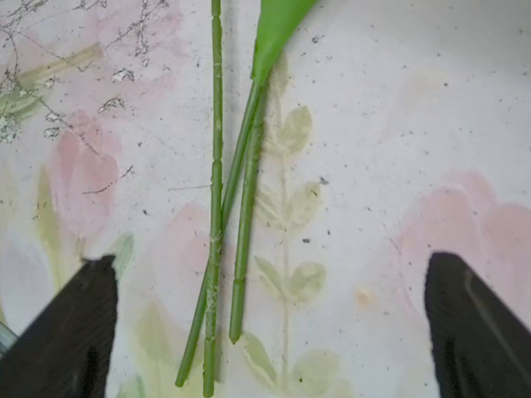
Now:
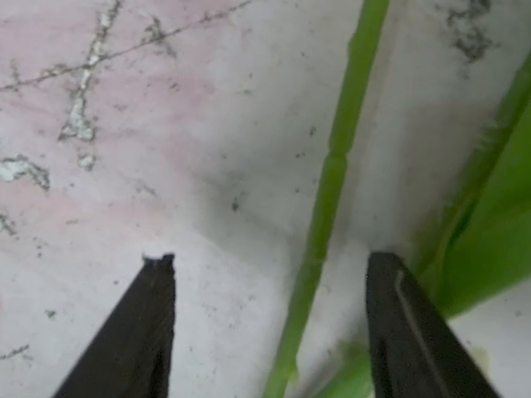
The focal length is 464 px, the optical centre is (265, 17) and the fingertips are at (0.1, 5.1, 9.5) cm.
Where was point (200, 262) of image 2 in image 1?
[189, 97]
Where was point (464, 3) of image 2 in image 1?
out of view
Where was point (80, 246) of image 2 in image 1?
[146, 104]
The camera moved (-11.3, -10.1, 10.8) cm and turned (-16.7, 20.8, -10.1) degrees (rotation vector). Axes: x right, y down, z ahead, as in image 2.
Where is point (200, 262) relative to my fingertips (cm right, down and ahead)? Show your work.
In image 1: (189, 97)
Lens distortion: small
With the camera's turn undone = (189, 97) rotated by (16.7, -20.8, 10.1) degrees = (-6, -72)
Disparity in y = -72 − 262 = -334 px
Pixels from centre = -72 − 17 = -89 px
Depth = (focal length × move down − pixels from centre × move ahead) ÷ disparity = (464 × (-10.1) − (-89) × 10.8) ÷ (-334) = (-4686.4 − (-961.2)) ÷ (-334) = -3725.2 ÷ (-334) = 11.2 cm
Right of the camera ≈ -1.6 cm
Down from the camera ≈ 5.5 cm
Offset = (right, down, depth) − fingertips = (-1.6, 5.5, 11.2) − (0.1, 5.1, 9.5) = (-1.7, 0.4, 1.7) cm
Is that point where the fingertips would close? maybe
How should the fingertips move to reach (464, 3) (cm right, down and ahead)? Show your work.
In image 1: out of view, so can't triangulate
Estimated depth ≈ 9.2 cm
Right of the camera = (x − centre x) × depth ÷ focal length = (464 − 265) × 9.2 ÷ 464 = 3.9 cm
Down from the camera = (y − centre y) × depth ÷ focal length = (3 − 17) × 9.2 ÷ 464 = -0.3 cm
Offset = (right, down, depth) − fingertips = (3.9, -0.3, 9.2) − (0.1, 5.1, 9.5) = (3.8, -5.4, -0.3) cm
Is that point where the fingertips would close? no
